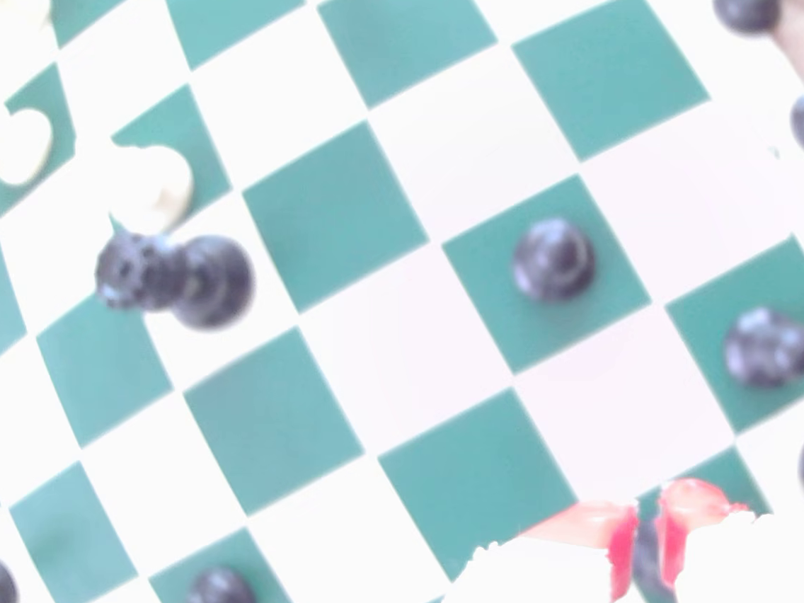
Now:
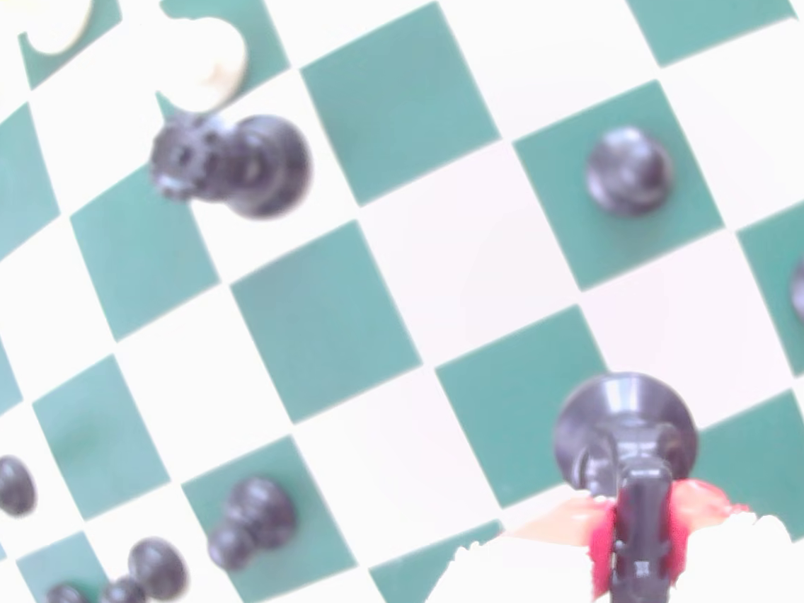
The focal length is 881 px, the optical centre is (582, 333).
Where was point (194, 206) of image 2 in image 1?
[147, 321]
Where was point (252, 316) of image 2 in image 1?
[205, 421]
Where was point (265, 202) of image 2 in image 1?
[210, 314]
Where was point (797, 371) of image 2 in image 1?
[738, 429]
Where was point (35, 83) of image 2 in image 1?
[1, 211]
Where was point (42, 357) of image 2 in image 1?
[16, 464]
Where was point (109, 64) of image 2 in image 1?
[61, 190]
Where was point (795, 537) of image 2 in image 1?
hidden
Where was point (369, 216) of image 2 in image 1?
[308, 322]
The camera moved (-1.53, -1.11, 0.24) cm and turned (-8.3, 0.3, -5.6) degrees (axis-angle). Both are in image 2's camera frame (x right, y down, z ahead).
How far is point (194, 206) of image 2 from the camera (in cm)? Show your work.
Same point in image 1: (147, 321)
Lens distortion: too large to triangulate
Depth ≈ 18.9 cm
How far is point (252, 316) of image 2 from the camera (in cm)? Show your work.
Same point in image 1: (205, 421)
Lens distortion: too large to triangulate
Depth ≈ 19.2 cm
